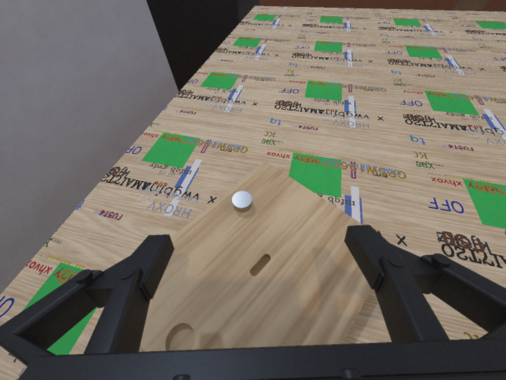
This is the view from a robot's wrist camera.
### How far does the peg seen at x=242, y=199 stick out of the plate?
about 0.3 inches

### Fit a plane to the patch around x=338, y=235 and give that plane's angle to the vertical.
about 90 degrees

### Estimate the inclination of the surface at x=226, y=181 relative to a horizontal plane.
about 0 degrees

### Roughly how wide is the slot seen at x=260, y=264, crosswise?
about 0.2 inches

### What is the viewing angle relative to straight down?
about 35 degrees

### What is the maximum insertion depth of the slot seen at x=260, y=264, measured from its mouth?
about 0.3 inches

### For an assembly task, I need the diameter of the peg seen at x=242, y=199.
about 0.6 inches

